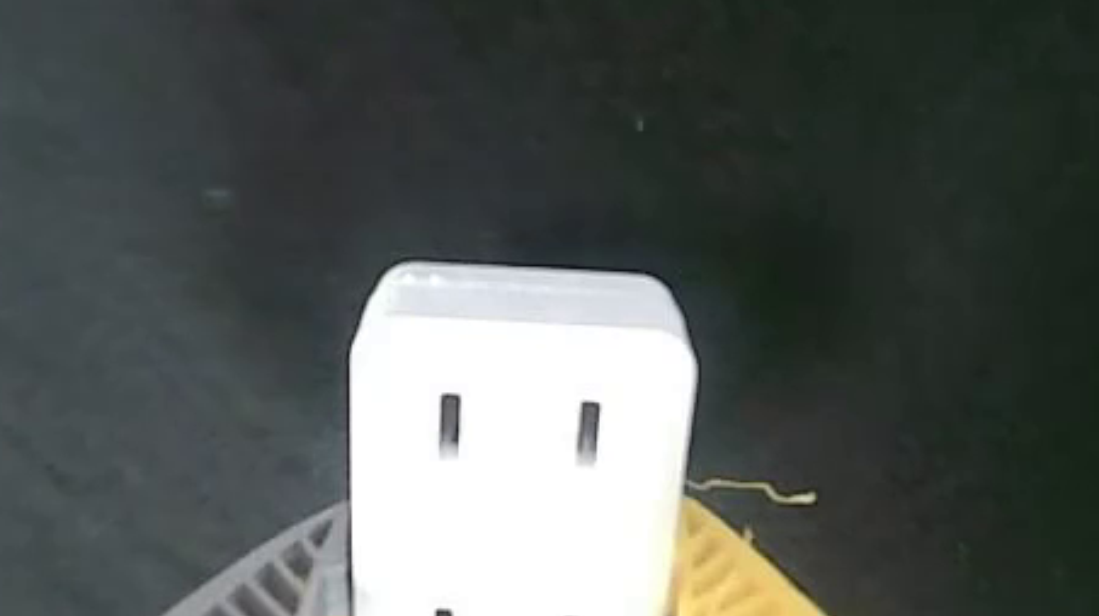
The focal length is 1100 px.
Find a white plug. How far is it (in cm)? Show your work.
Position in the image: (520, 396)
Endpoints: (353, 524), (673, 541)
Span in pixels = √((673 - 353)² + (541 - 524)²) = 320 px
Real span ≈ 3.2 cm
Distance from the camera = focal length × real span / span in pixels = 1100 × 3.2 / 320 = 11.0 cm
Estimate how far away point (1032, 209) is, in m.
0.123
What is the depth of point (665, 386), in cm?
10.3
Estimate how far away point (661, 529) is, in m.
0.110
